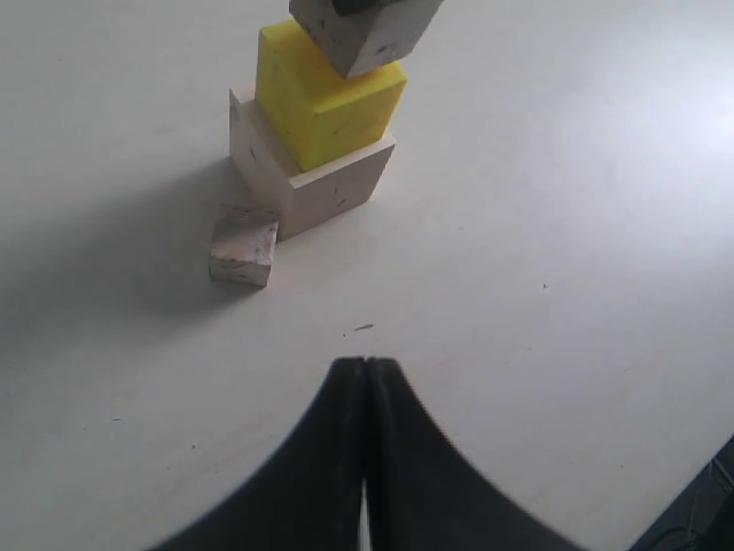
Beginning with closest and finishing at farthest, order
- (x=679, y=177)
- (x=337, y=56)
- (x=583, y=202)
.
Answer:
(x=337, y=56) → (x=583, y=202) → (x=679, y=177)

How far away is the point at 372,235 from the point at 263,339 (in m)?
0.11

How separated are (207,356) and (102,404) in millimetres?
65

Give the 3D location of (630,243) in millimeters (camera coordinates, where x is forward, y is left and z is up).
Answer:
(475, -221, 5)

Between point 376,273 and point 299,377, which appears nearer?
point 299,377

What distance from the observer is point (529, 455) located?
1.262 ft

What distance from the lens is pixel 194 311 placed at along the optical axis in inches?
14.73

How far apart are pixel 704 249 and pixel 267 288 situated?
0.37 m

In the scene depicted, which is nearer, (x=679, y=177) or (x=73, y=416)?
(x=73, y=416)

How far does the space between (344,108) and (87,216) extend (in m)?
0.20

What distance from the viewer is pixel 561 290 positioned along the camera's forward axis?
442 millimetres

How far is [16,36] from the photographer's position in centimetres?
42.8

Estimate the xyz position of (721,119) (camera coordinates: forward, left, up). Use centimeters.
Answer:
(55.9, -35.0, 12.7)

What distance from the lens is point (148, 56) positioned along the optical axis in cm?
44.6

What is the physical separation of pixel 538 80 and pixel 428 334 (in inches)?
10.84

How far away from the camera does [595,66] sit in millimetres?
551

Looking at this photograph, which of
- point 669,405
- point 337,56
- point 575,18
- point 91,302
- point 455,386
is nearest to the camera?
point 337,56

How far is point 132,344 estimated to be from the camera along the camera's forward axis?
1.174 feet

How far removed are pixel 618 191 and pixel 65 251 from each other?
1.433 feet

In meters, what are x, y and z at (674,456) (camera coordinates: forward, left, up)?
(0.408, -0.222, -0.148)

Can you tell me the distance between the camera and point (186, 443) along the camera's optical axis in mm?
342

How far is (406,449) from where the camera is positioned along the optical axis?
0.267 ft

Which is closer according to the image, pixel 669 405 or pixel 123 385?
pixel 123 385
